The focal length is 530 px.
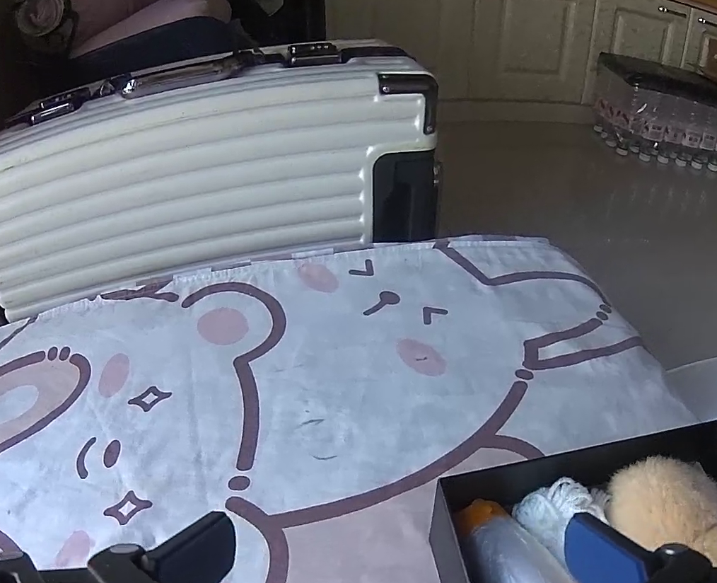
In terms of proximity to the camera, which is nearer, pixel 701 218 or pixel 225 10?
pixel 225 10

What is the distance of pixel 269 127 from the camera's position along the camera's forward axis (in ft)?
1.50

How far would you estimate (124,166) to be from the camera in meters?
0.44

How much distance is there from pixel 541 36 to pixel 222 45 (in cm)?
98.2

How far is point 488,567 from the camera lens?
9.00 inches

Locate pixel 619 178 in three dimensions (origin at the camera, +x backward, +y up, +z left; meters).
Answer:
(-1.137, 0.293, -0.605)

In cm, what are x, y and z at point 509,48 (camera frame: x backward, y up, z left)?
(-125.9, 65.9, -37.5)

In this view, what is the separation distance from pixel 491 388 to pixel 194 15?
0.56 meters

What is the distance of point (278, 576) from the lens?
275 millimetres

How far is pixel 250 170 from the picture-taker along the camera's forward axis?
1.565ft

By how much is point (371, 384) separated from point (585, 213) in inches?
30.45

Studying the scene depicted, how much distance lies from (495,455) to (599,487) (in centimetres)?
7.8

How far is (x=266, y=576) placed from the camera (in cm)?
27.6

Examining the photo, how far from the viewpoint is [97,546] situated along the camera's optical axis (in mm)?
291

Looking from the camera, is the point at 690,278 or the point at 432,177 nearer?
the point at 432,177

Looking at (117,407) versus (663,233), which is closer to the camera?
(117,407)

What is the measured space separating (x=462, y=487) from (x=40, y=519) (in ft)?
0.98

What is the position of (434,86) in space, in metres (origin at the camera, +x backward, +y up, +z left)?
(-0.471, 0.196, -0.067)

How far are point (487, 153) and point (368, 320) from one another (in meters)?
0.88

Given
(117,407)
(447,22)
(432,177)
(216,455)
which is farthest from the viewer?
(447,22)

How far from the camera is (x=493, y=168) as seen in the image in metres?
1.14

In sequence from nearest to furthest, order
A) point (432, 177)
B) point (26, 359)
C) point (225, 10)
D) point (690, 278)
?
point (26, 359) < point (432, 177) < point (690, 278) < point (225, 10)

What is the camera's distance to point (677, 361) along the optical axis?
2.119ft
